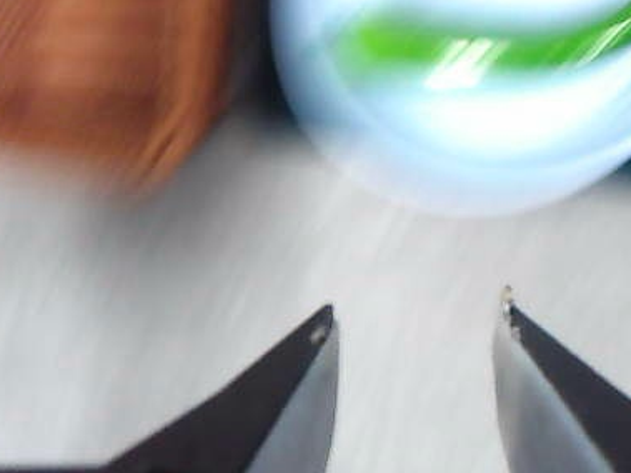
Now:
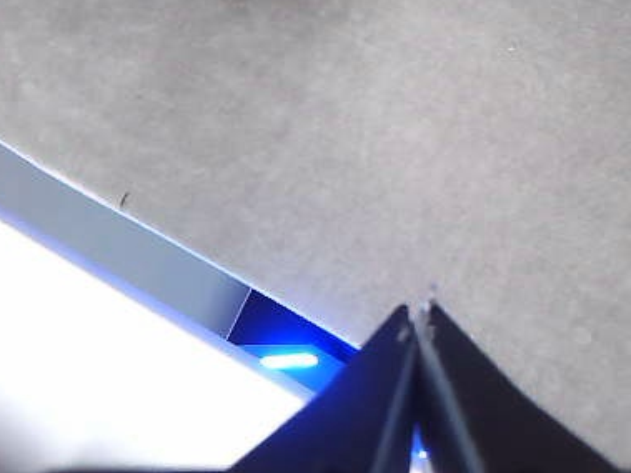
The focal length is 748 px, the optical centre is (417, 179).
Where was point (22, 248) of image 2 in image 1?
out of view
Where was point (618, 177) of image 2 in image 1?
hidden
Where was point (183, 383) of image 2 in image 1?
out of view
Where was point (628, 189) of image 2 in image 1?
hidden
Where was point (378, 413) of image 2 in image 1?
on the gripper
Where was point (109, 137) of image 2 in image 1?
out of view
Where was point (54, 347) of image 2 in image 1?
out of view
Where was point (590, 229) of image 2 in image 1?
out of view
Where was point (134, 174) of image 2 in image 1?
out of view
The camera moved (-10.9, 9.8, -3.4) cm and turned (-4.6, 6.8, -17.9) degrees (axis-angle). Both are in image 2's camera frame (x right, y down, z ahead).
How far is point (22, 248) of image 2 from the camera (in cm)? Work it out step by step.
In image 1: out of view, so can't triangulate
Estimated depth ≈ 43.3 cm
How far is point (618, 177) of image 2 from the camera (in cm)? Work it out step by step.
In image 1: hidden, so can't triangulate
Estimated depth ≈ 36.0 cm
